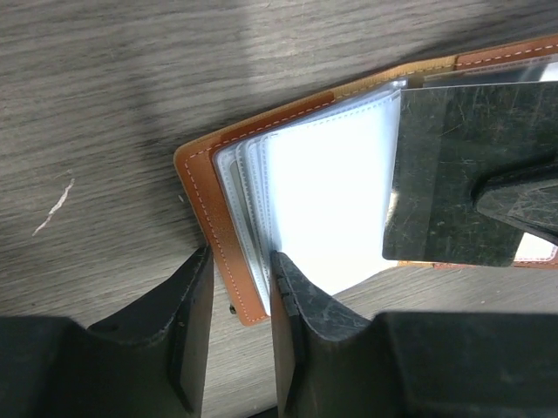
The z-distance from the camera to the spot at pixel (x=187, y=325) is 8.0 centimetres.
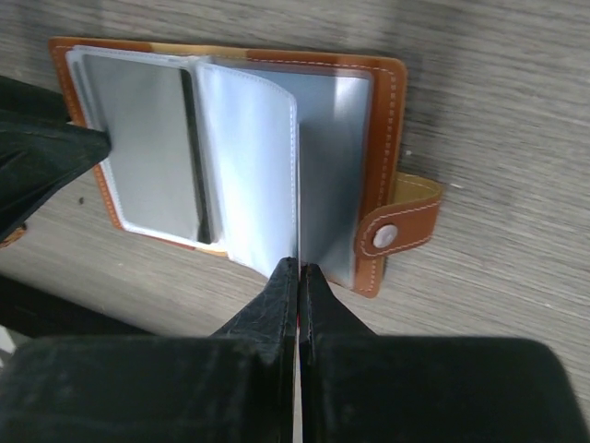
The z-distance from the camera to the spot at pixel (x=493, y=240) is 15.2 centimetres.
